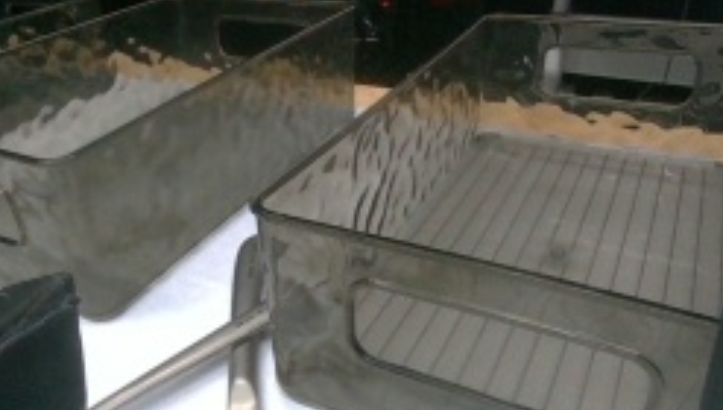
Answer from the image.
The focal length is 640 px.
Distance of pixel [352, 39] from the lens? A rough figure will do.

Pixel [352, 39] sits about 43cm away.

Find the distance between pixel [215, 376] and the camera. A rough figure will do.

24cm from the camera.

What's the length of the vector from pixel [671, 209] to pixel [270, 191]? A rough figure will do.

roughly 23cm

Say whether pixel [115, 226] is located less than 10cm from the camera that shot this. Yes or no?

No

